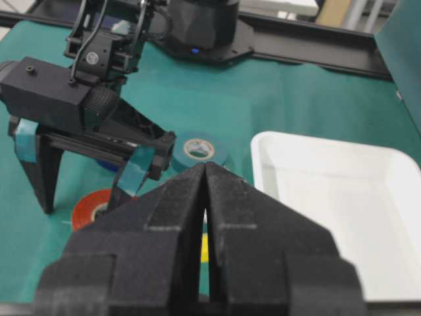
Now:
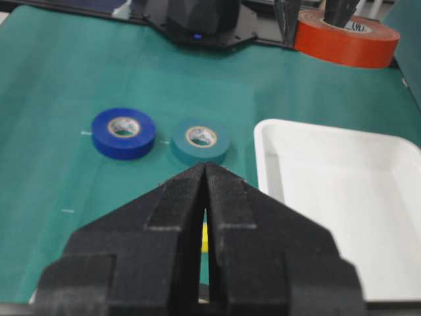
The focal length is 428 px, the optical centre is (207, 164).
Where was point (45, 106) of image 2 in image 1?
hidden
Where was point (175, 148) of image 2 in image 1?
[174, 160]
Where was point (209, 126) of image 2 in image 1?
[207, 138]
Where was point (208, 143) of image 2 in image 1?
[206, 155]
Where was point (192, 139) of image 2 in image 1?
[190, 151]
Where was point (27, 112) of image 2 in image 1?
hidden
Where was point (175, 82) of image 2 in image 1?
[173, 96]
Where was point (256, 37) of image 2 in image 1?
[252, 52]
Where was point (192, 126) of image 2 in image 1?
[190, 138]
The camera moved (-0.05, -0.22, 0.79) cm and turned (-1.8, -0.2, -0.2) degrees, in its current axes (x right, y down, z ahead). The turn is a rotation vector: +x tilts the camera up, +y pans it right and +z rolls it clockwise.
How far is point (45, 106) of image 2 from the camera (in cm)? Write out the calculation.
Match in image 1: hidden, so can't triangulate
Depth: about 53.8 cm
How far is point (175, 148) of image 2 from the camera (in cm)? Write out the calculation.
Match in image 1: (174, 160)
Lens distortion: small
With the camera's turn undone = (174, 160) rotated by (1.8, 0.2, 0.2) degrees = (176, 146)
Parallax in y = 146 - 148 = -2 px, too small to triangulate
Depth: about 50.2 cm
